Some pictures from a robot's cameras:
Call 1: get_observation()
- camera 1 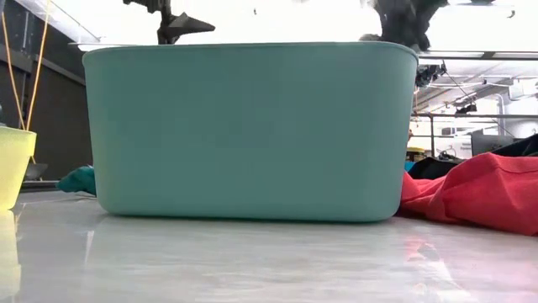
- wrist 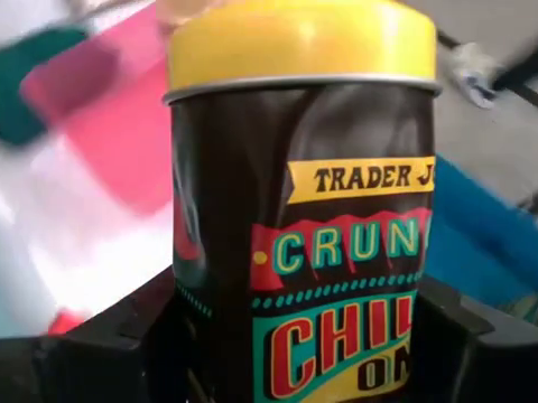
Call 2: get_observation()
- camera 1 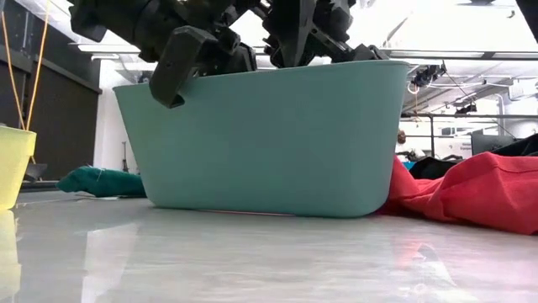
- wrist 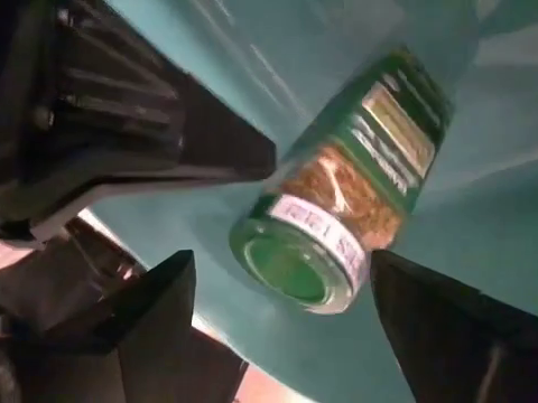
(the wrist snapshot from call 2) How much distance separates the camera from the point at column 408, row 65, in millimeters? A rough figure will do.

141 millimetres

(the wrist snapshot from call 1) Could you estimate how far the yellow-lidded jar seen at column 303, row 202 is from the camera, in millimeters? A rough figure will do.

59 millimetres

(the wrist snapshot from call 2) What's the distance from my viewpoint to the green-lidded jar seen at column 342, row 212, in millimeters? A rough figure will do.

102 millimetres

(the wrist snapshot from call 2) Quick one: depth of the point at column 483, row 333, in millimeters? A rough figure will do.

63 millimetres

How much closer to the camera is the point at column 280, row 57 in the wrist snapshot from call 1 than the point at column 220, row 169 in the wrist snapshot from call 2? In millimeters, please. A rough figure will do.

49 millimetres

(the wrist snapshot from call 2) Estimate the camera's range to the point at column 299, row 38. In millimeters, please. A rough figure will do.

185 millimetres

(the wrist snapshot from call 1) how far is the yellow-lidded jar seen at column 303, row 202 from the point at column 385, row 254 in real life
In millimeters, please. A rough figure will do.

17 millimetres

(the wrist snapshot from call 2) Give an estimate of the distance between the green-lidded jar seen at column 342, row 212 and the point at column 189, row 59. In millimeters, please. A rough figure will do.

155 millimetres

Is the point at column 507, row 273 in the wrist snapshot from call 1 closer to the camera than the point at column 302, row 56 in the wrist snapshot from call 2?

no

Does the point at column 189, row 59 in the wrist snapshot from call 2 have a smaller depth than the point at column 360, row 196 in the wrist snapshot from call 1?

no

